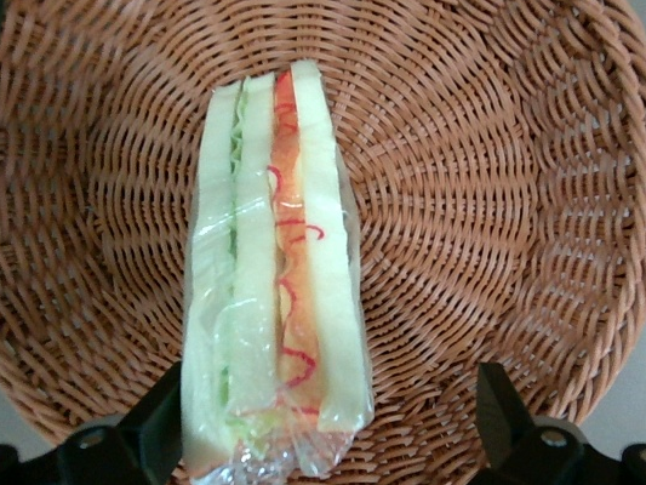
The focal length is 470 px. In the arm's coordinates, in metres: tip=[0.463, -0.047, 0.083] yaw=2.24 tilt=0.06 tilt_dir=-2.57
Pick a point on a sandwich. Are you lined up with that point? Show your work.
Sandwich: at (275, 277)
Where the gripper would land: (342, 372)
Gap right in the picture: about -0.019 m
Gap up in the picture: about 0.038 m
Picture right, in the arm's axes = (cos(yaw), sin(yaw)) = (cos(2.24), sin(2.24)) = (-0.620, 0.784)
Picture up, in the arm's axes = (-sin(yaw), cos(yaw)) = (-0.784, -0.620)
Move = gap right * picture right + gap up * picture up = -0.019 * (-0.620, 0.784) + 0.038 * (-0.784, -0.620) = (-0.018, -0.038) m
New position = tip + move = (0.463, -0.047) + (-0.018, -0.038) = (0.445, -0.085) m
Length of the move = sqrt((-0.018)^2 + (-0.038)^2) = 0.042 m
Lined up (within 0.02 m)? 0.042 >= 0.02, so no
